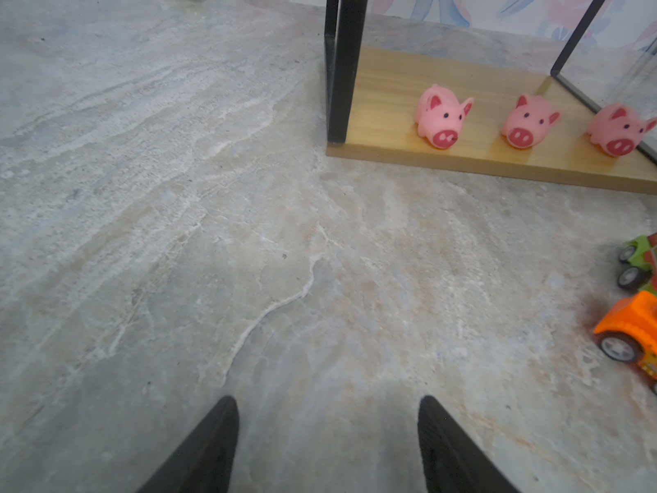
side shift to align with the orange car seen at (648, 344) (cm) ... 14.1 right
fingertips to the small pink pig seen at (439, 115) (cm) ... 8.0 right, then 8.0 up, then 14.9 forward
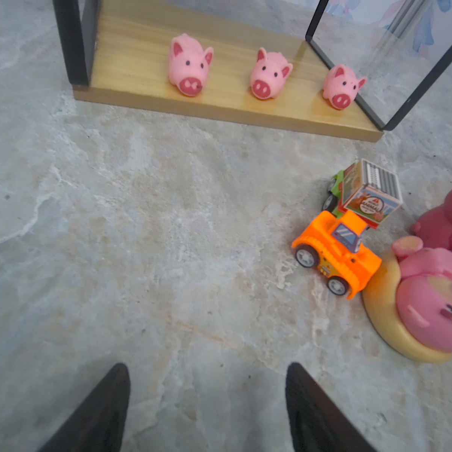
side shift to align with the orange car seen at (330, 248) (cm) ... 6.9 right
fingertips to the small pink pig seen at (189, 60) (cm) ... 1.1 left, then 10.9 up, then 15.9 forward
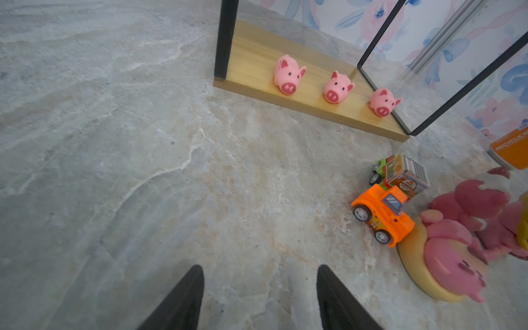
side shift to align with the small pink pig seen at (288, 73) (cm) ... 3.5 right
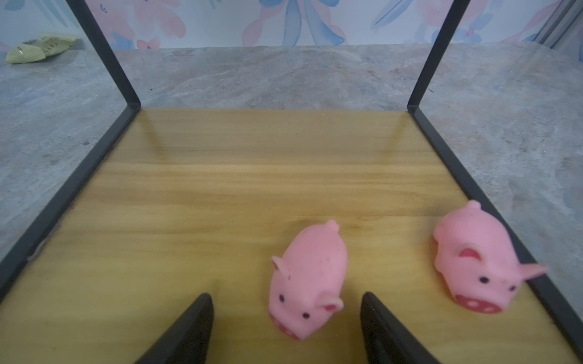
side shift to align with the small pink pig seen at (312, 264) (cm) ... 1.2 right
